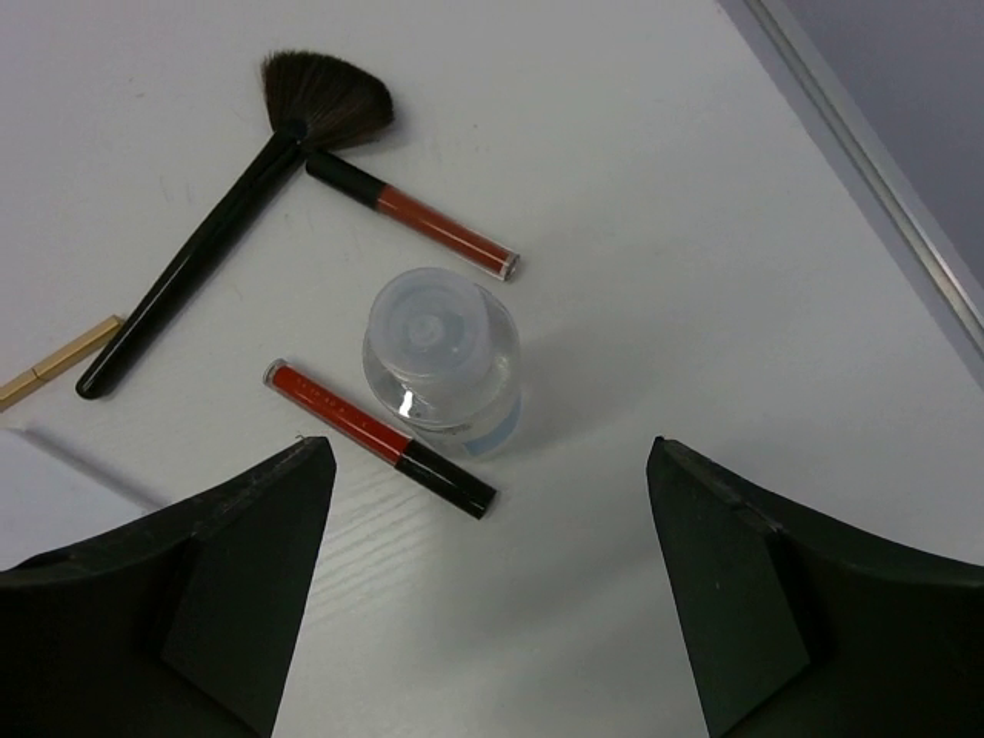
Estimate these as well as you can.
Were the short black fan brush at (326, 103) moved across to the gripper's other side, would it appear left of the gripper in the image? no
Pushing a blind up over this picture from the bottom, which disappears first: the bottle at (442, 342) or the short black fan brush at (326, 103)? the bottle
